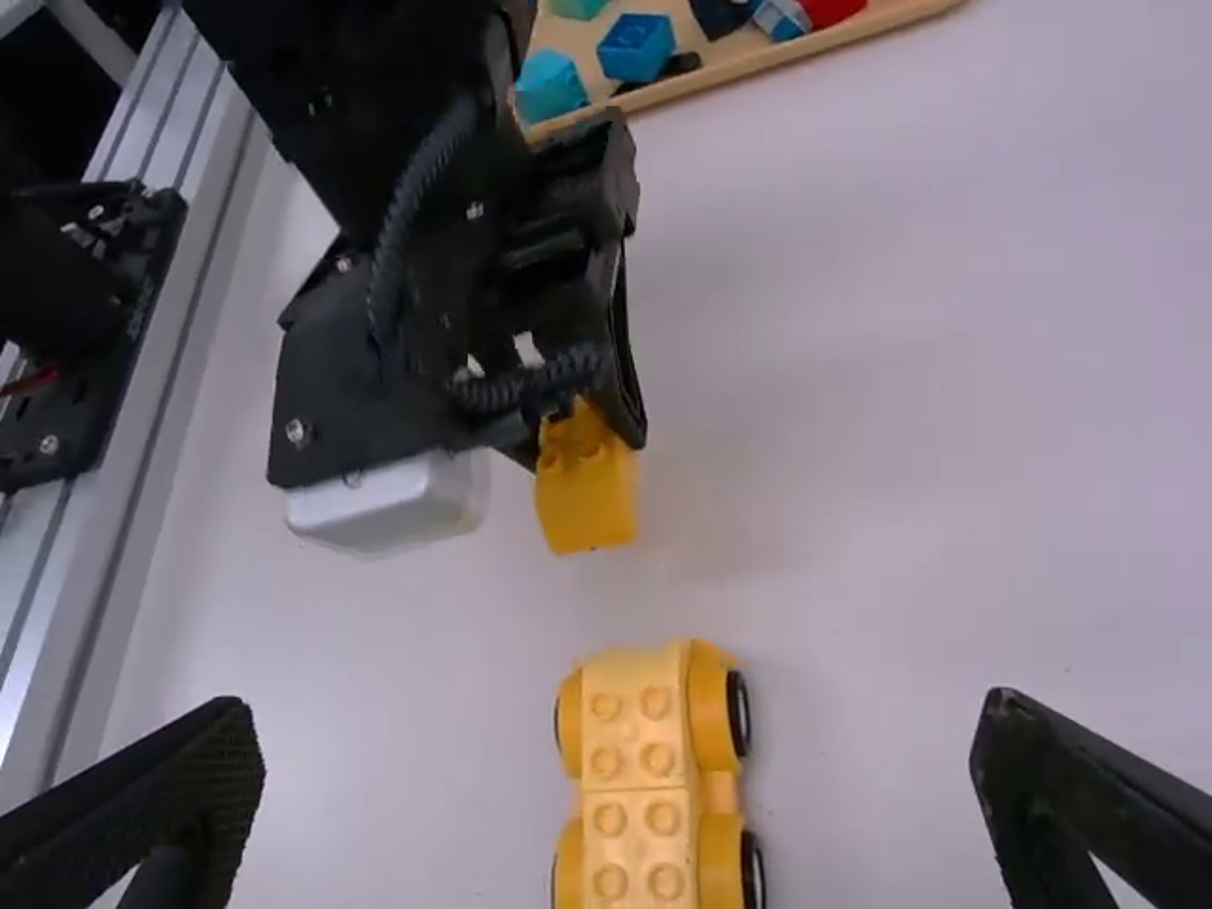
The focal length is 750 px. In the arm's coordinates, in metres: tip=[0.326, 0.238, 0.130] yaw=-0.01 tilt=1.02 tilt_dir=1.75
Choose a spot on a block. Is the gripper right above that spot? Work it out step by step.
Block: pixel (637, 48)
Going straight down, the gripper lands at: (774, 836)
Error right in the image ≈ -0.025 m
Error up in the image ≈ 0.383 m
Image right, in the arm's axes = (cos(yaw), sin(yaw)) = (cos(-0.01), sin(-0.01)) = (1.000, -0.010)
Image up, in the arm's axes = (-sin(yaw), cos(yaw)) = (0.010, 1.000)
Move = error right × image right + error up × image up = -0.025 × (1.000, -0.010) + 0.383 × (0.010, 1.000) = (-0.021, 0.383) m
Target = tip + move = (0.326, 0.238) + (-0.021, 0.383) = (0.305, 0.621) m
Distance to move = √((-0.021)² + 0.383²) = 0.384 m
Lined up (within 0.02 m)? 0.384 ≥ 0.02, so no
